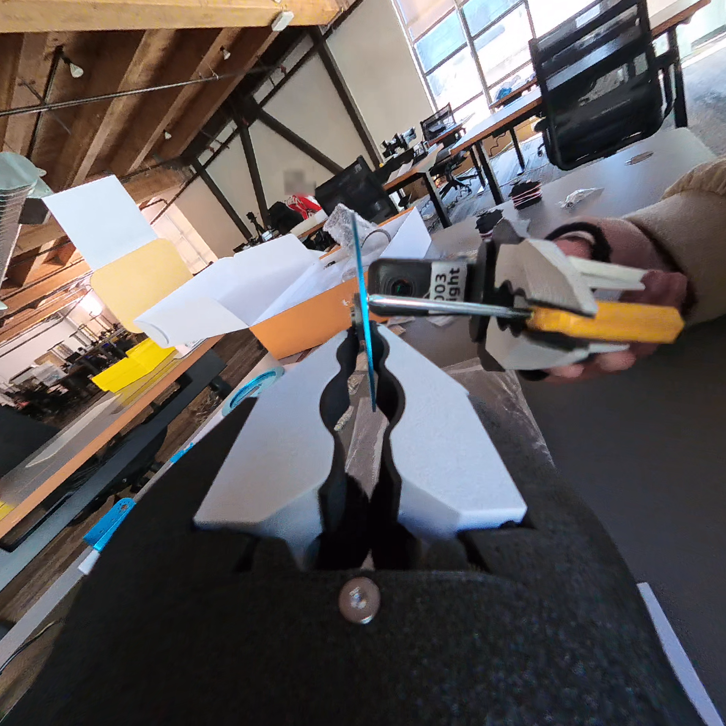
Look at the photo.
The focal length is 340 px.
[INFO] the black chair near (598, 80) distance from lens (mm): 1676
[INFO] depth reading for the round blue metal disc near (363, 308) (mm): 121
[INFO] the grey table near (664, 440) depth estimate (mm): 198
